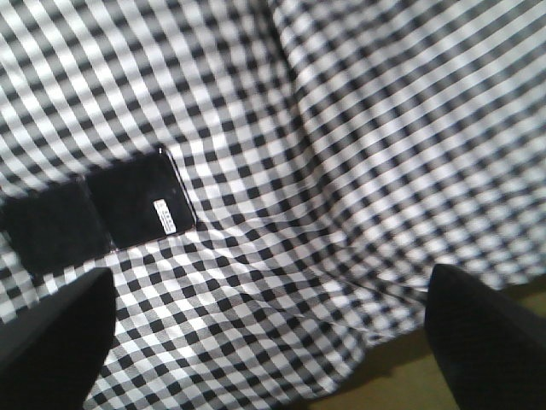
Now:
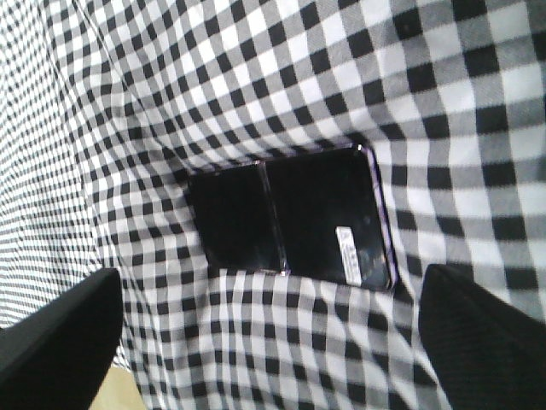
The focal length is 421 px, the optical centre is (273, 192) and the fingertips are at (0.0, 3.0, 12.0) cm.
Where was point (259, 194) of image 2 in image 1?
[80, 201]
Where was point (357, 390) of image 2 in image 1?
[189, 289]
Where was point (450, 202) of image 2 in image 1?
[218, 166]
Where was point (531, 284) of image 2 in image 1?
[257, 194]
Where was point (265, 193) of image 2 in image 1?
[87, 198]
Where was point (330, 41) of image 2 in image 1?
[138, 93]
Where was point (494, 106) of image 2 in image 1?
[227, 119]
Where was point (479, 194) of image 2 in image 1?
[229, 159]
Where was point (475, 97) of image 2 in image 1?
[219, 116]
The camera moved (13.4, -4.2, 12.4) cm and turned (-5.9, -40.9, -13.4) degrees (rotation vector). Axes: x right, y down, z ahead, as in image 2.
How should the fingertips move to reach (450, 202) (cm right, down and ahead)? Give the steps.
Match in image 1: (218, 166)
Lens distortion: small
Corrected for the turn = (218, 166) rotated by (5.9, 40.9, 13.4) degrees = (566, 138)
Shift in x = 566 - 450 = 116 px
Pixels from centre = 566 - 273 = 293 px
Depth = (focal length · move right - pixels from centre · move ahead) / shift = (421 · 13.4 - 293 · 12.4) / 116 = (5641.4 - 3633.2) / 116 = 2008.2 / 116 = 17.3 cm
Right of the camera = (x - centre x) · depth / focal length = (450 - 273) · 17.3 / 421 = 7.3 cm
Down from the camera = (y - centre y) · depth / focal length = (202 - 192) · 17.3 / 421 = 0.4 cm
Offset = (right, down, depth) - fingertips = (7.3, 0.4, 17.3) - (0.0, 3.0, 12.0) = (7.3, -2.6, 5.3) cm
Between the fingers? no
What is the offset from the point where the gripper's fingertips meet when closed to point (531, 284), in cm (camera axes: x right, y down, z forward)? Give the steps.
Match in image 1: (257, 194)
Lens distortion: small
Corrected for the turn = (257, 194) rotated by (5.9, 40.9, 13.4) degrees = (614, 182)
Shift in y = 182 - 284 = -102 px
Pixels from centre = 182 - 192 = -10 px
Depth = (focal length · move down - pixels from centre · move ahead) / shift = (421 · (-4.2) - (-10) · 12.4) / (-102) = (-1768.2 - (-124)) / (-102) = -1644.2 / (-102) = 16.1 cm
Right of the camera = (x - centre x) · depth / focal length = (531 - 273) · 16.1 / 421 = 9.9 cm
Down from the camera = (y - centre y) · depth / focal length = (284 - 192) · 16.1 / 421 = 3.5 cm
Offset = (right, down, depth) - fingertips = (9.9, 3.5, 16.1) - (0.0, 3.0, 12.0) = (9.9, 0.5, 4.1) cm
Between the fingers? no
